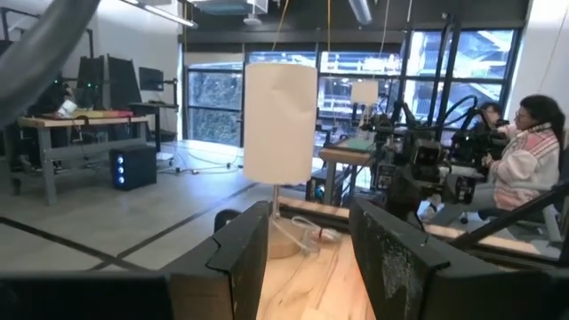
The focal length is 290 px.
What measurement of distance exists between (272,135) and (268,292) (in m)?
0.30

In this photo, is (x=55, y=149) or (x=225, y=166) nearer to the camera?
(x=55, y=149)

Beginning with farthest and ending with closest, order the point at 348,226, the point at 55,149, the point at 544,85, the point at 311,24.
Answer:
the point at 311,24, the point at 544,85, the point at 55,149, the point at 348,226

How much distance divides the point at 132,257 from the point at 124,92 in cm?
304.6

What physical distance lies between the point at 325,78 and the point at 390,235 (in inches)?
195.74

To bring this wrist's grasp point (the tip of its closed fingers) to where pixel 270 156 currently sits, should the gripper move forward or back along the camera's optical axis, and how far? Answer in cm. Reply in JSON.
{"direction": "forward", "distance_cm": 49.2}

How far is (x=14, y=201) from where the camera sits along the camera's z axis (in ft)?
9.76

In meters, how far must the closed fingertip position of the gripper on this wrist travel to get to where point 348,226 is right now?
0.72

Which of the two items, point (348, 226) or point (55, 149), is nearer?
point (348, 226)

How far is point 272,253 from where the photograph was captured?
0.64 m

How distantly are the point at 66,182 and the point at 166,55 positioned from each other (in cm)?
290.8

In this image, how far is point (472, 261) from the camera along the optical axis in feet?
0.20

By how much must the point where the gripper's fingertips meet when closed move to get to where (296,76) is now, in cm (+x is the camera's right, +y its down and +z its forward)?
(1.0, -19.0, 46.4)

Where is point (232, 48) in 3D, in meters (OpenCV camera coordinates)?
(-0.990, -2.106, 5.283)

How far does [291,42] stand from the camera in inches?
194.29

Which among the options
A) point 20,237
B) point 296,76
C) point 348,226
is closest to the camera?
point 296,76

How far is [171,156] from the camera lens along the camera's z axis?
4929mm

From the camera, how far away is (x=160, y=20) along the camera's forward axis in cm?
519.0

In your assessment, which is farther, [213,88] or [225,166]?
[213,88]

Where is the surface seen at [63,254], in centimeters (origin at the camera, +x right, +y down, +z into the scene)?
(-165.5, 68.2, 211.6)

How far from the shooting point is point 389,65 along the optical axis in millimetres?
4479

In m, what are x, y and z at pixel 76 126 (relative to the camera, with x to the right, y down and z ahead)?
(-2.324, -0.403, 3.164)

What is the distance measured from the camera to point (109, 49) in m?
4.60

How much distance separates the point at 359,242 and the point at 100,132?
13.803 ft

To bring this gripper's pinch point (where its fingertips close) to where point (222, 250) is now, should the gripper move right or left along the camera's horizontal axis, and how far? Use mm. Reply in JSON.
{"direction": "left", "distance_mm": 25}

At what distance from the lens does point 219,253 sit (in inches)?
2.53

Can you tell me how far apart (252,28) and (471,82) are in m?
3.65
